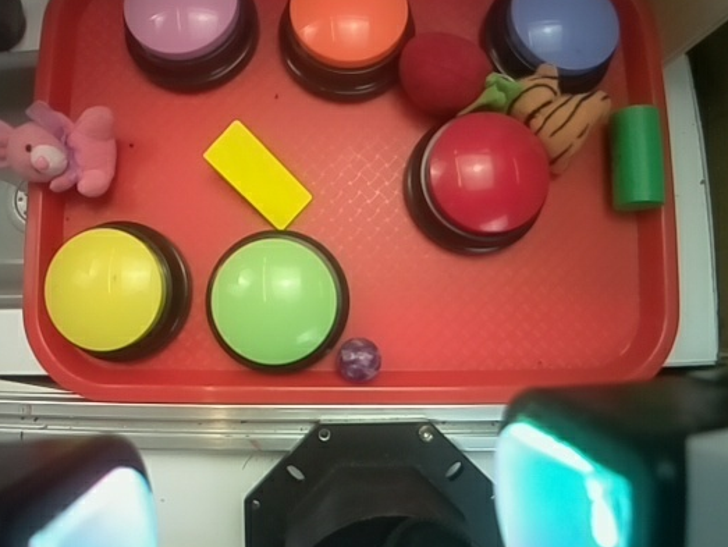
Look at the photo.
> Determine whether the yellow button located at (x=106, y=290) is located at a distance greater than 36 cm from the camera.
no
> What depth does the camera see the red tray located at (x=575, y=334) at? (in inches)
around 11.7 in
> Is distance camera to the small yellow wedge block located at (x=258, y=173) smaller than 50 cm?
yes
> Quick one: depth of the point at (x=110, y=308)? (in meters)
around 0.245 m
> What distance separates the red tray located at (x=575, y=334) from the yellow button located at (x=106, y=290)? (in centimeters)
around 28.5 cm
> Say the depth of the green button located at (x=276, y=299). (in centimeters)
around 25.0 cm
